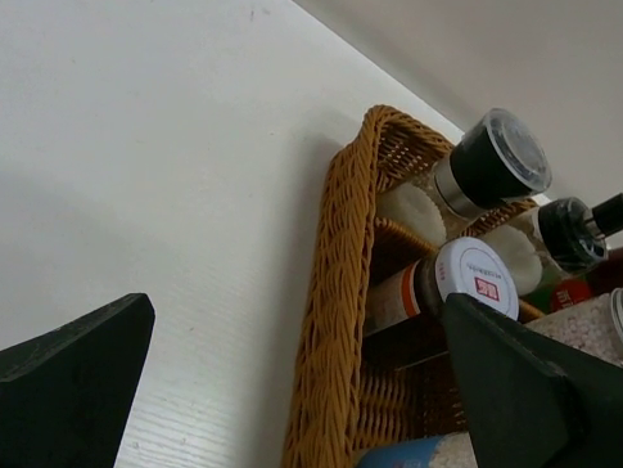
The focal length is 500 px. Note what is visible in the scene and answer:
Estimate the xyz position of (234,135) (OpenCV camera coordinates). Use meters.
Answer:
(-0.058, -0.073, 0.377)

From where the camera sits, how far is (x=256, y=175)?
1.221 ft

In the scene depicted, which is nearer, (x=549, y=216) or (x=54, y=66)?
(x=54, y=66)

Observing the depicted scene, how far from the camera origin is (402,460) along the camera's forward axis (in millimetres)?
227

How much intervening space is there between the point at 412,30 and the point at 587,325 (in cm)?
39.5

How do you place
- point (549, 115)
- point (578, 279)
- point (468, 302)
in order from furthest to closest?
1. point (549, 115)
2. point (578, 279)
3. point (468, 302)

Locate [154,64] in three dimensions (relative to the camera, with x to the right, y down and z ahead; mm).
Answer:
(-113, -122, 364)

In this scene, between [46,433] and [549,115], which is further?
[549,115]

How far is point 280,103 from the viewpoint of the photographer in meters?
0.426

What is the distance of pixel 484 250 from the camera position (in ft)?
1.012

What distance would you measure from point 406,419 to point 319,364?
91 mm

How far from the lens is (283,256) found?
351mm

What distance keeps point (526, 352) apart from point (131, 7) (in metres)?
0.386

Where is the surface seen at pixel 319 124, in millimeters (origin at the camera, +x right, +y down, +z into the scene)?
(7, -96, 444)

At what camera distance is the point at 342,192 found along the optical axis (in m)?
0.370

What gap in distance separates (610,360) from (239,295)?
0.713 feet

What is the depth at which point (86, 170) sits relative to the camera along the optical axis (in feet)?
0.968

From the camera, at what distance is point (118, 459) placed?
0.770ft

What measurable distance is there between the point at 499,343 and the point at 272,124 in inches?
13.05

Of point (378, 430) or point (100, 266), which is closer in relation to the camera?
point (100, 266)

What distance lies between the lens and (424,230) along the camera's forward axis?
0.363 metres

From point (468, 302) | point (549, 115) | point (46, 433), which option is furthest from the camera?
point (549, 115)

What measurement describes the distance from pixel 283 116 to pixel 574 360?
1.182 ft
